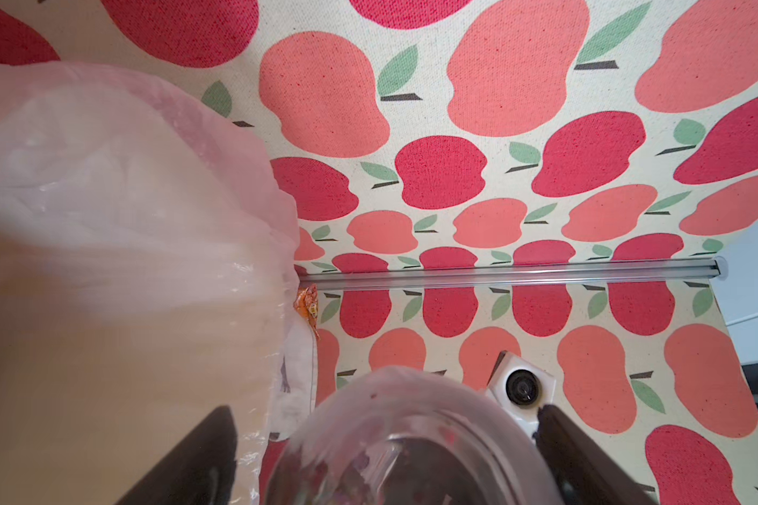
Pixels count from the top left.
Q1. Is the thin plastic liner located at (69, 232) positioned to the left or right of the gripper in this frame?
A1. Left.

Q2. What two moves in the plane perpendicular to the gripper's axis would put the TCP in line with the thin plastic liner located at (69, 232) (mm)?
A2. Left: 213 mm, down: 30 mm.

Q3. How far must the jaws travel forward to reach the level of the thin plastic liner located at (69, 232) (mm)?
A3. 150 mm.

